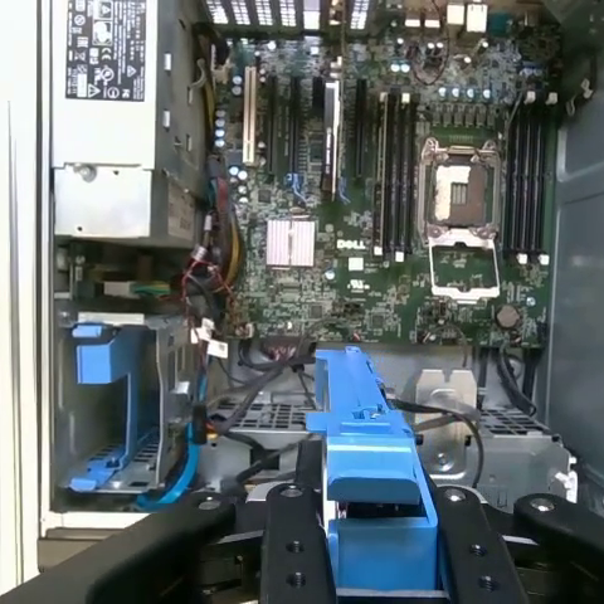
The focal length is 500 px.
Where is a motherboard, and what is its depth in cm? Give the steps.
Pixel: (389, 164)
Endpoints: (380, 341), (388, 28)
Apparent span = √((388 − 380)² + (341 − 28)²) = 313 px
Physical span ≈ 29.3 cm
Depth = focal length × physical span ÷ apparent span = 500 × 29.3 ÷ 313 = 46.8 cm
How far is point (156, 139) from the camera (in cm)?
32.4
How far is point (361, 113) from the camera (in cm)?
45.9
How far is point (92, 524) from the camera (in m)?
0.32
